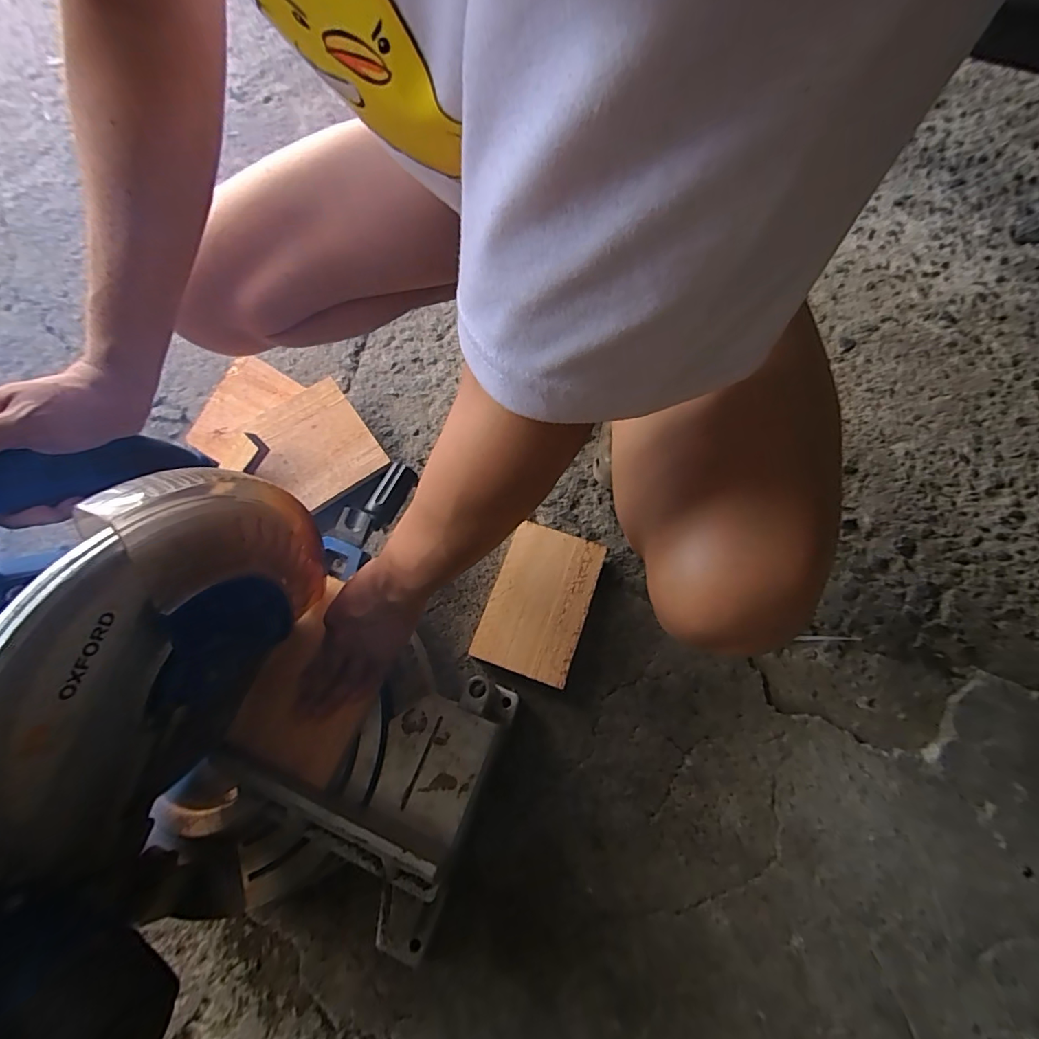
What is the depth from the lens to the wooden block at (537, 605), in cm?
58.2
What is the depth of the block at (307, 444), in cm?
63.6
